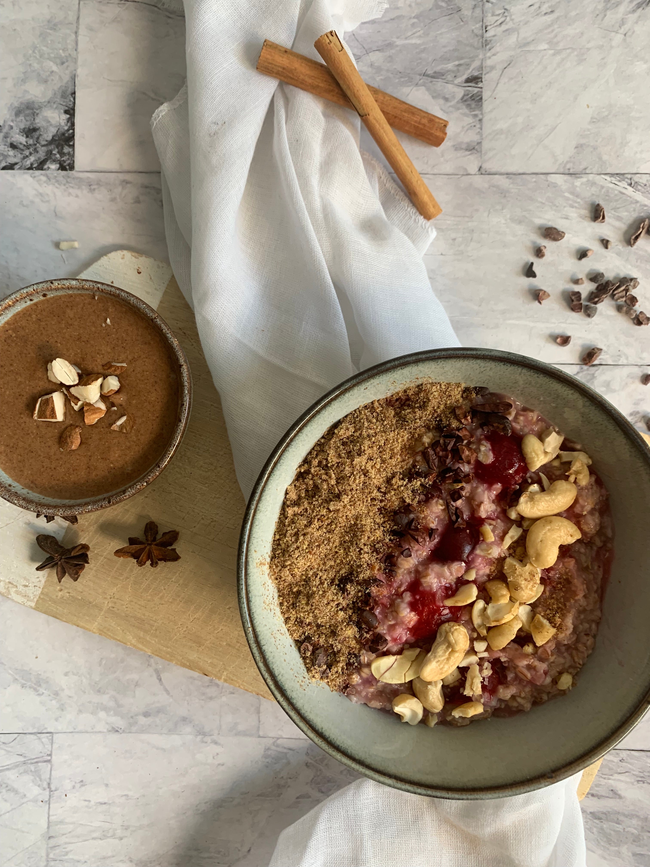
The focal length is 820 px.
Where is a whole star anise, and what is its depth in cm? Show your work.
Location: (151, 546)
Endpoints: (114, 551), (173, 543)
Apparent size = sqrt((173 - 114)**2 + (551 - 543)**2) = 60 px
True size ~ 2.6 cm
Distance from the camera = focal length * true size / apparent size = 820 * 2.6 / 60 = 35.5 cm
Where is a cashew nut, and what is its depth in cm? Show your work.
Location: (548, 500)
Endpoints: (517, 511), (587, 479)
Apparent size = sqrt((587 - 517)**2 + (511 - 479)**2) = 77 px
True size ~ 2.8 cm
Distance from the camera = focal length * true size / apparent size = 820 * 2.8 / 77 = 29.8 cm
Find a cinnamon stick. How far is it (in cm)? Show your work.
Location: (334, 93)
Endpoints: (261, 55), (446, 134)
Apparent size = sqrt((446 - 261)**2 + (134 - 55)**2) = 201 px
True size ~ 8.5 cm
Distance from the camera = focal length * true size / apparent size = 820 * 8.5 / 201 = 34.7 cm
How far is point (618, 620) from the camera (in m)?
0.310
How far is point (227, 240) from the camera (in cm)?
34.3
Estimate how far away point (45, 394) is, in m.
0.337
